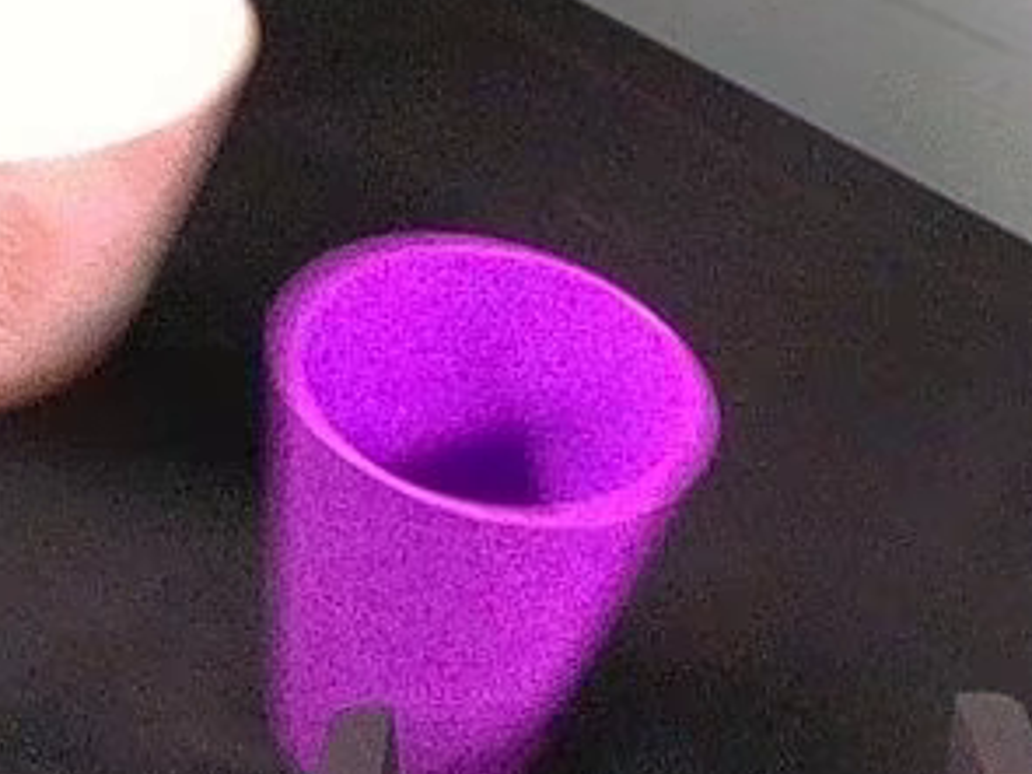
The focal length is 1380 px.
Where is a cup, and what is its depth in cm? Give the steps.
Location: (491, 429)
Edge pixels: (281, 743), (563, 259)
Span in pixels = √((563 - 281)² + (743 - 259)²) = 560 px
Physical span ≈ 9.7 cm
Distance = focal length · physical span / span in pixels = 1380 · 9.7 / 560 = 23.9 cm
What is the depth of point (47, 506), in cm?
27.1
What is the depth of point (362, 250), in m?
0.367
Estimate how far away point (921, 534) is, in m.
0.330
